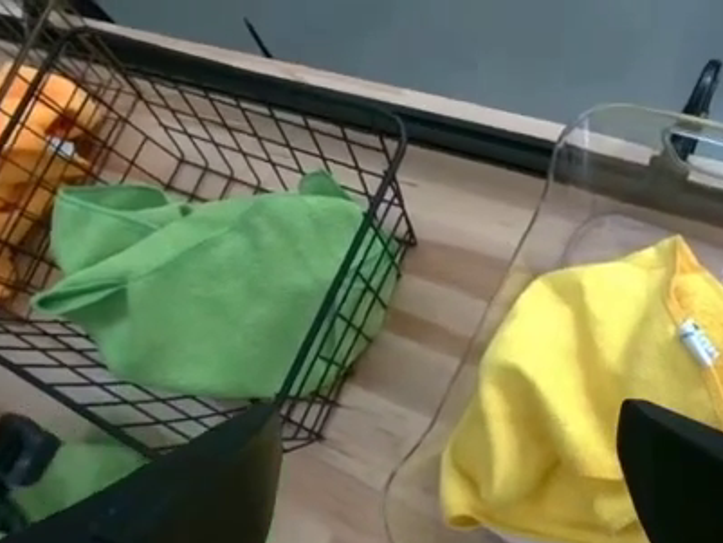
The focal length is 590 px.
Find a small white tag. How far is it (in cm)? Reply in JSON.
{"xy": [693, 340], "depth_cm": 25.8}
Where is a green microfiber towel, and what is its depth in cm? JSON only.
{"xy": [193, 285], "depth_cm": 40.1}
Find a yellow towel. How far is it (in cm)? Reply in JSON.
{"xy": [613, 325], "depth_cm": 29.0}
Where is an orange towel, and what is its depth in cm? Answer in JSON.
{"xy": [40, 163], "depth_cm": 51.3}
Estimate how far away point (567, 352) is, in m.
0.303
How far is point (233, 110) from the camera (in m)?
0.513
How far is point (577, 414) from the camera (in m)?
0.276
